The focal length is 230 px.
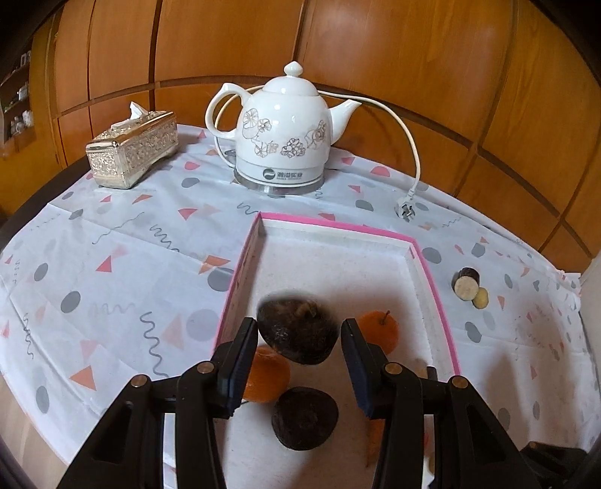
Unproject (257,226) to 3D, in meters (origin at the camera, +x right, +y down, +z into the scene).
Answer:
(-0.043, -0.037, 0.241)

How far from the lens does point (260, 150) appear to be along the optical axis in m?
0.29

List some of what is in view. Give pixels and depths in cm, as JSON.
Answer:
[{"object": "dark brown fruit", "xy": [297, 331], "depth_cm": 10.9}, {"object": "gold tissue box", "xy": [132, 151], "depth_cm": 27.7}, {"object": "white electric kettle", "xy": [287, 135], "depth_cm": 27.0}]

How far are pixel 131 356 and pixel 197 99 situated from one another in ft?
1.75

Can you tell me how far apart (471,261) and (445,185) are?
19.4cm

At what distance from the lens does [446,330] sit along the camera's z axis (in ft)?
0.57

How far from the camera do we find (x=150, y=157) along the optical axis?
1.082ft

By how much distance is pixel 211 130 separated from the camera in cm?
29.7

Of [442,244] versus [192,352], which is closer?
[192,352]

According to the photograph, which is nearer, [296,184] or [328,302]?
[328,302]

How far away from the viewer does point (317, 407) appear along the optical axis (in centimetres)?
12.2

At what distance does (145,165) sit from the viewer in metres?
0.32

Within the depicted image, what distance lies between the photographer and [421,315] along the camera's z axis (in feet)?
0.69

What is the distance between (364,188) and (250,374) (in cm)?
36.3

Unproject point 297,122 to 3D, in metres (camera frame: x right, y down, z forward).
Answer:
(-0.002, -0.182, 0.263)

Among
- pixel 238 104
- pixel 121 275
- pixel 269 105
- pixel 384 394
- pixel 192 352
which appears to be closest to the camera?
pixel 384 394

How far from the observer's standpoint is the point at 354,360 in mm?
89

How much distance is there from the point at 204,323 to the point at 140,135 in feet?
1.12
